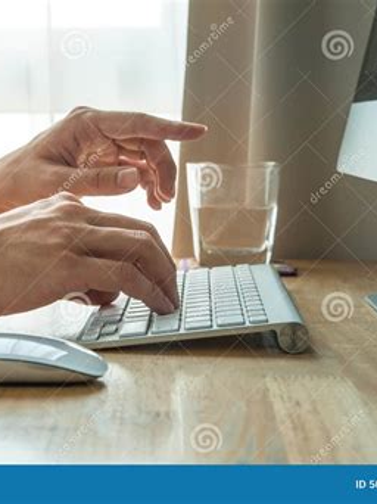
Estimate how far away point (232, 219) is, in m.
1.31
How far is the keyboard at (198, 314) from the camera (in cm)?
79.6
